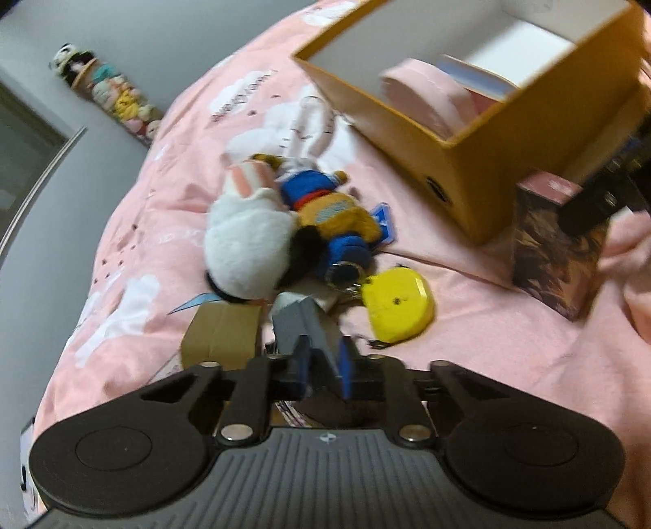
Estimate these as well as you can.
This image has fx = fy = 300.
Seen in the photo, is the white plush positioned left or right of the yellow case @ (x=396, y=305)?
Left
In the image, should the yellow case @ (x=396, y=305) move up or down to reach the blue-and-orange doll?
Up
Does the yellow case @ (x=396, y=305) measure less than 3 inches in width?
Yes
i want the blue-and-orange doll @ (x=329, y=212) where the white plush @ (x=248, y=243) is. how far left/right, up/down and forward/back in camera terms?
2.3 inches left, 1.1 inches down, 1.3 inches back
